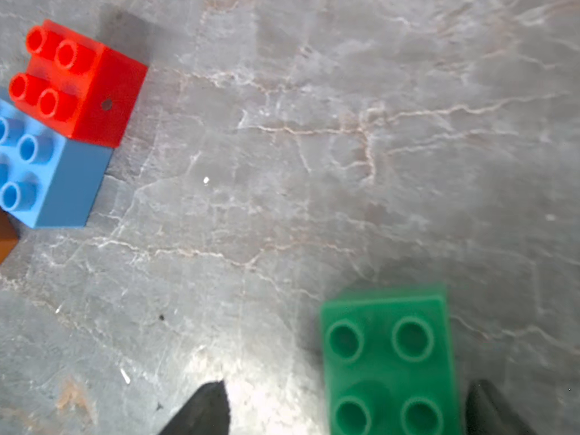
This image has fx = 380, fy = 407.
1. With only the camera's flash lighting them and equally reflective surfaces, which should I tell someone will look dimmer, the green eight-stud lego brick @ [387, 353] or the red two-by-three lego brick @ [78, 86]?
the red two-by-three lego brick
2. Would 'it's to the left of the green eight-stud lego brick @ [387, 353]' be a correct hint for locating the big blue brick @ [40, 171] in this photo?
yes
3. If this image were split down the middle into two tiles, which tile would hold the red two-by-three lego brick @ [78, 86], right or left?
left
4. A tight bounding box around the green eight-stud lego brick @ [387, 353] must grow to also include the red two-by-three lego brick @ [78, 86]. Which side edge has to be pushed outward, the left or right one?
left
5. After exchanging the positions of the green eight-stud lego brick @ [387, 353] and the red two-by-three lego brick @ [78, 86], would the camera see the red two-by-three lego brick @ [78, 86] as the nearer of the two?
yes
6. If you push the big blue brick @ [40, 171] toward the centre of the photo, on which side of it are you, right or left?
left
